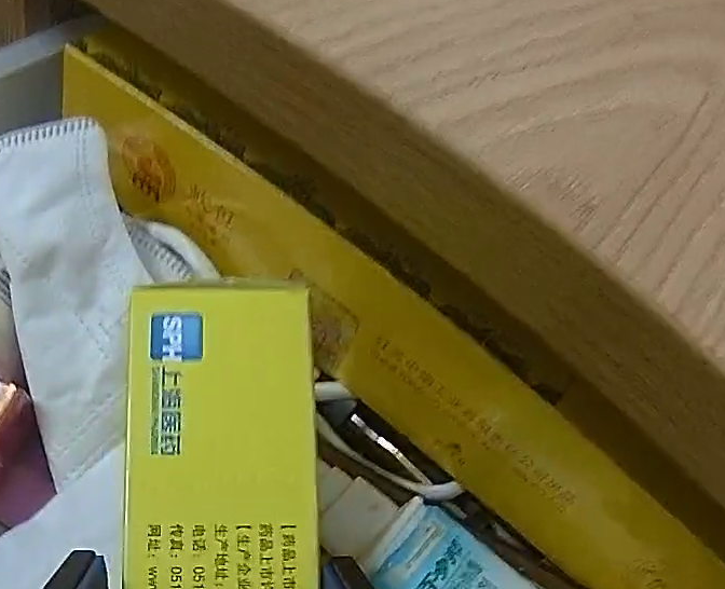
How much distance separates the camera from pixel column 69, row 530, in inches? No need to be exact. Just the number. 8
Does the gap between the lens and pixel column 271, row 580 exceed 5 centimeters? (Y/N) Y
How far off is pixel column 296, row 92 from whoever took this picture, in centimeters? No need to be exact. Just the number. 17
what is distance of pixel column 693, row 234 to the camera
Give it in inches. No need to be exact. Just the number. 6
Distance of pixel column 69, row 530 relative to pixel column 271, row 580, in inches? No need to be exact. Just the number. 4
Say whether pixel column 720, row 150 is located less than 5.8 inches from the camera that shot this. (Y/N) N
